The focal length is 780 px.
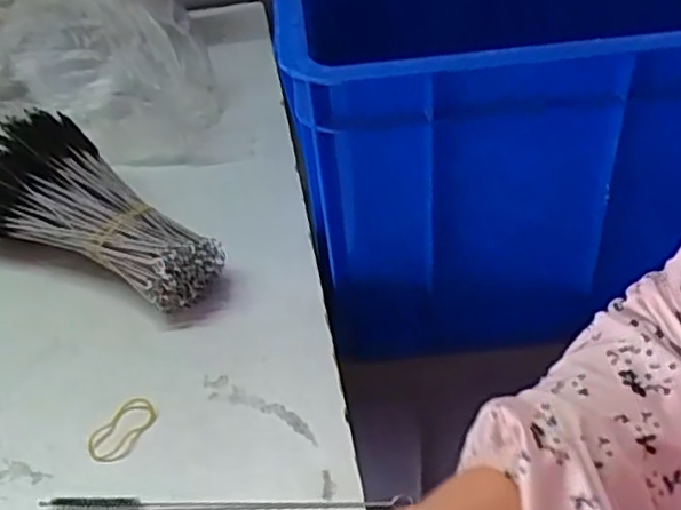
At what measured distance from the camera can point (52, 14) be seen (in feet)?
2.164

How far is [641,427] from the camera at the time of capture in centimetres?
30.7

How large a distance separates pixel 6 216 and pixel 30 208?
20mm

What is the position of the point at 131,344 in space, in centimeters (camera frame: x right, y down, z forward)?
(-13.7, 5.9, 51.1)

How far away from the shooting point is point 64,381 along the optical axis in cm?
48.8

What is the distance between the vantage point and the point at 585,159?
1.557ft

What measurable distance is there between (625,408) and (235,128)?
473 mm

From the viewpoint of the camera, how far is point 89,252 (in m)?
0.534

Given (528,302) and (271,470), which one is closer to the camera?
(271,470)

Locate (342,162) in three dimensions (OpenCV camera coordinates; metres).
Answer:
(0.001, -0.055, 0.471)

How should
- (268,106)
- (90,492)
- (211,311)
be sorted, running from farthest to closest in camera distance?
(268,106), (211,311), (90,492)

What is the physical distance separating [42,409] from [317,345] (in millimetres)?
171

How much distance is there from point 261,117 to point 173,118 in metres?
0.086

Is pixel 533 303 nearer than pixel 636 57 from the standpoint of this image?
No

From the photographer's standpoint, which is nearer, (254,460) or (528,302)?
(254,460)

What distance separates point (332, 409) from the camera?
17.88 inches

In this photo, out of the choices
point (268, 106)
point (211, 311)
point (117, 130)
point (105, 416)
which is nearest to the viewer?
point (105, 416)

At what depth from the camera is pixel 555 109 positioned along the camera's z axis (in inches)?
17.57

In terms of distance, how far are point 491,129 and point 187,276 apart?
0.214 m

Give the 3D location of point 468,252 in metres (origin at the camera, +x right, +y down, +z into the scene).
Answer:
(0.084, -0.002, 0.515)

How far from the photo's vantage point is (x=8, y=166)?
1.833ft

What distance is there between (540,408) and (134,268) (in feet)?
0.965

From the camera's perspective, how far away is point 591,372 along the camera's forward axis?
326mm
